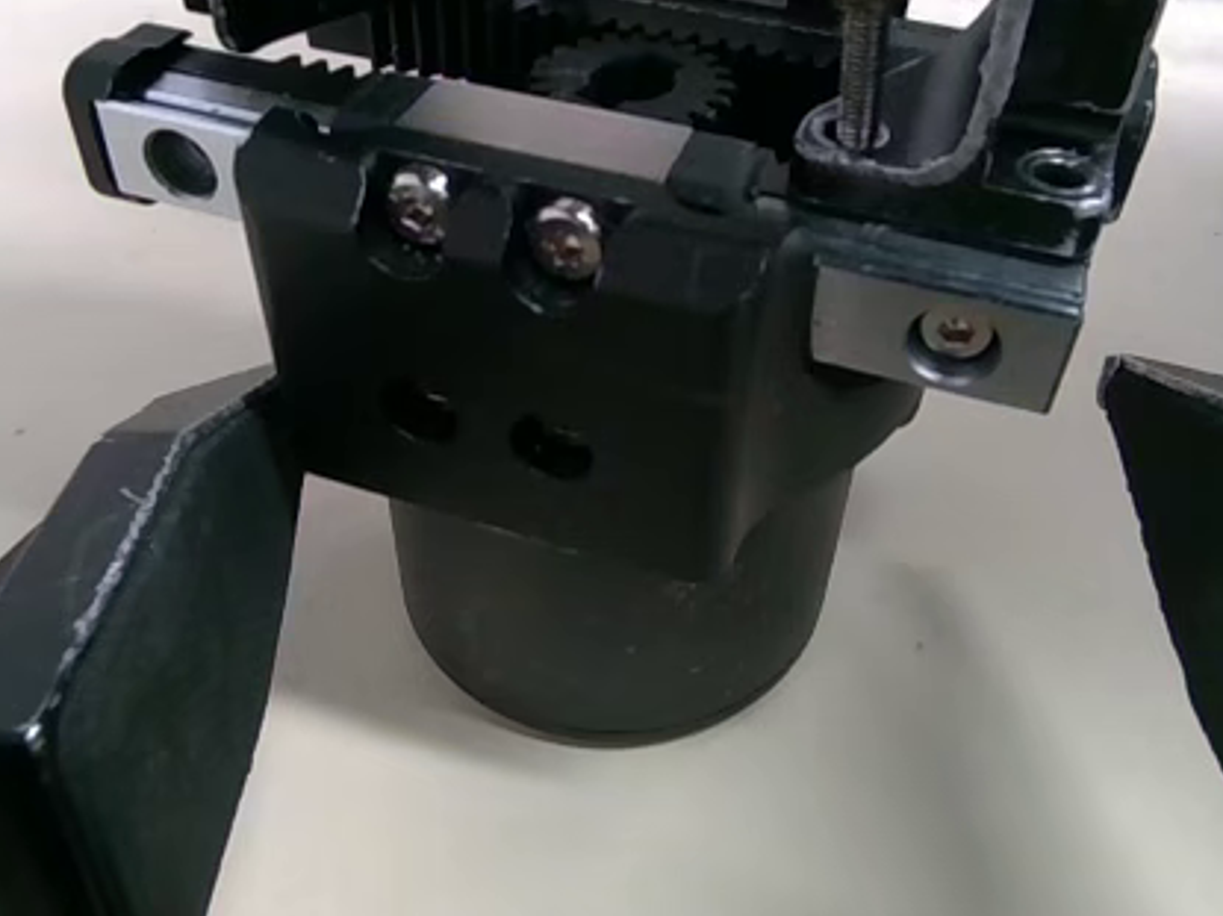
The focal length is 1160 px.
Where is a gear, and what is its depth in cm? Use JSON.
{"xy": [640, 75], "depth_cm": 10.0}
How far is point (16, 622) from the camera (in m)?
0.061
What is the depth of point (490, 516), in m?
0.088
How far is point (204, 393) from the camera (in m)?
0.085
